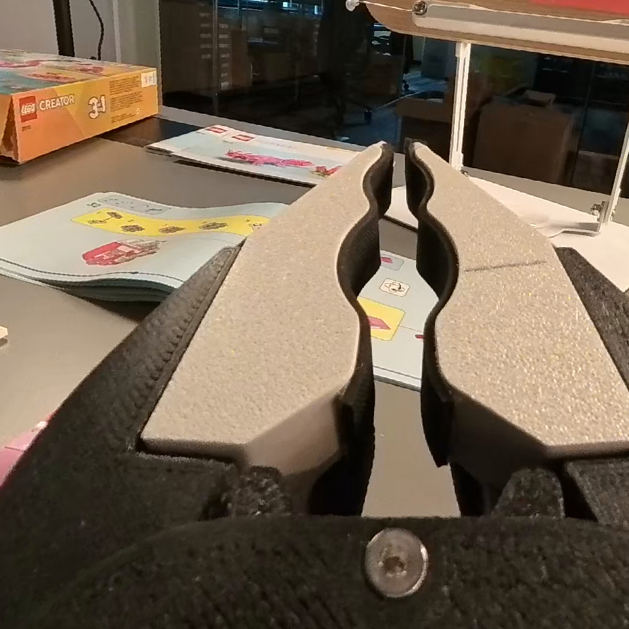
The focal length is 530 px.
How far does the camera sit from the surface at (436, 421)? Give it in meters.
0.219 meters
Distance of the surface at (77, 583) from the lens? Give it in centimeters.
6.3 centimeters
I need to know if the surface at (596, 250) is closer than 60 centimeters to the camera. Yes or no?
yes
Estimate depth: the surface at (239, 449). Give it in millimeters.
72 millimeters
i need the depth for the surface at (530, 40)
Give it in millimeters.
330 millimeters
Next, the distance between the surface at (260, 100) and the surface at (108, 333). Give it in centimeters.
422.4 centimeters
